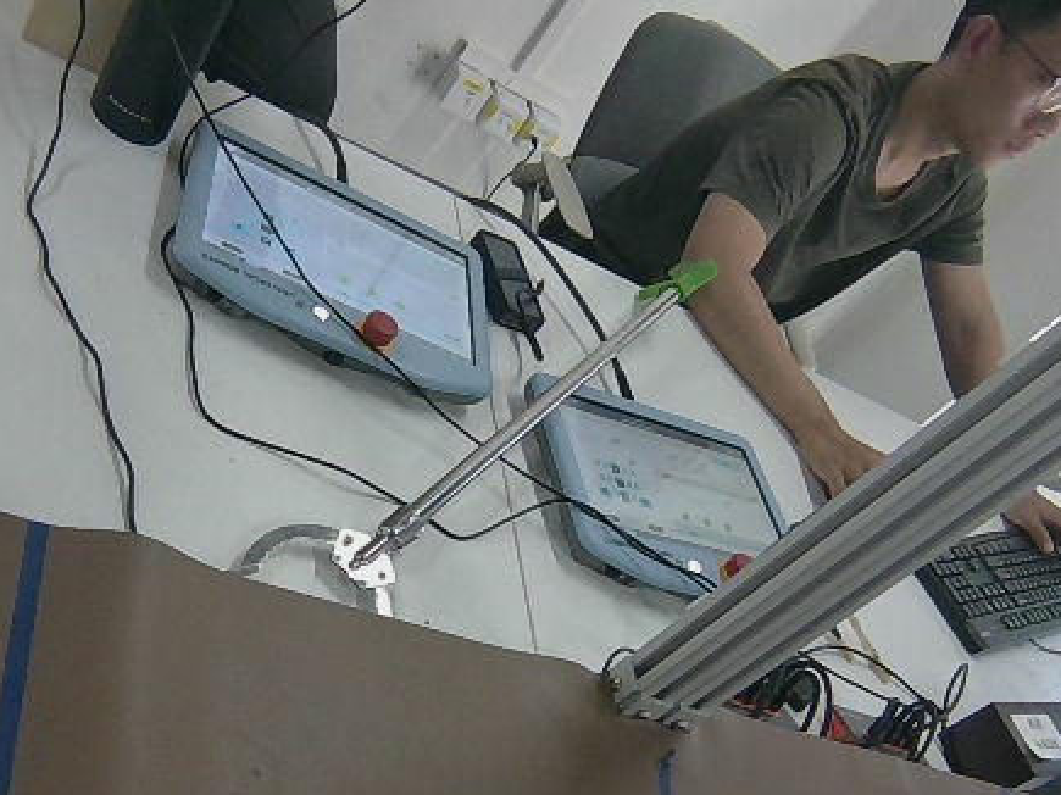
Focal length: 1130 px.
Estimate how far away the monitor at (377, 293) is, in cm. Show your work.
Physical span: about 29.5 cm
Endpoints: (181, 196), (487, 347)
Apparent span = sqrt((487 - 181)^2 + (347 - 196)^2) = 341 px
Distance from the camera = focal length * physical span / apparent span = 1130 * 29.5 / 341 = 97.8 cm
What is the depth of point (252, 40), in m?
1.18
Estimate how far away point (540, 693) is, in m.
0.69
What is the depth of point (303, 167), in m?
1.04
